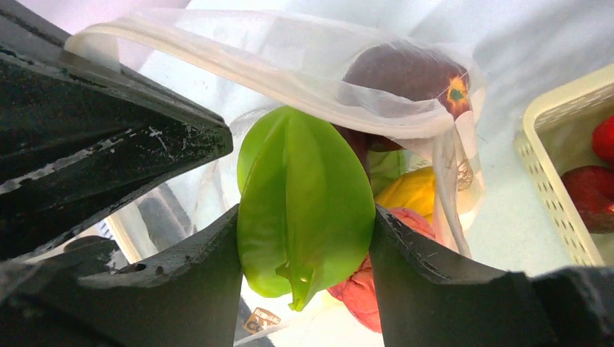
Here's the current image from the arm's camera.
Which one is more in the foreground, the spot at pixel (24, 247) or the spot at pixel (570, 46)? spot at pixel (24, 247)
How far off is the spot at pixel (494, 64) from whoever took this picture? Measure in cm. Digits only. 28.5
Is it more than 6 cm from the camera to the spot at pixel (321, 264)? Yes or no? Yes
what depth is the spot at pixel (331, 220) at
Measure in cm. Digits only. 11.5
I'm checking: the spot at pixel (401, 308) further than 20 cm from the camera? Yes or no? No
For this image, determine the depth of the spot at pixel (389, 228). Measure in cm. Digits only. 10.9
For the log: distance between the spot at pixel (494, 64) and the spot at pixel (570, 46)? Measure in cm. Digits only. 5.8
